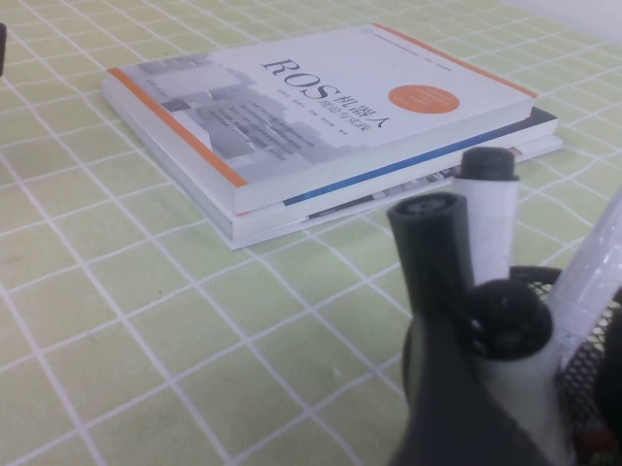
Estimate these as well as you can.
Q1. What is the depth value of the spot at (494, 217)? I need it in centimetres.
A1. Roughly 14.6cm.

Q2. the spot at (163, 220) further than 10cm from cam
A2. Yes.

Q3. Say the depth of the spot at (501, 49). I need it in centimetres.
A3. Roughly 63.6cm.

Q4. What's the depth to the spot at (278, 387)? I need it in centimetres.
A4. Roughly 25.9cm.

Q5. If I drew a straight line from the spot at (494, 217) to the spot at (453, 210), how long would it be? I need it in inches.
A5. Roughly 1.2in.

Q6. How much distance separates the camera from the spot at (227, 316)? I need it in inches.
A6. Roughly 11.5in.

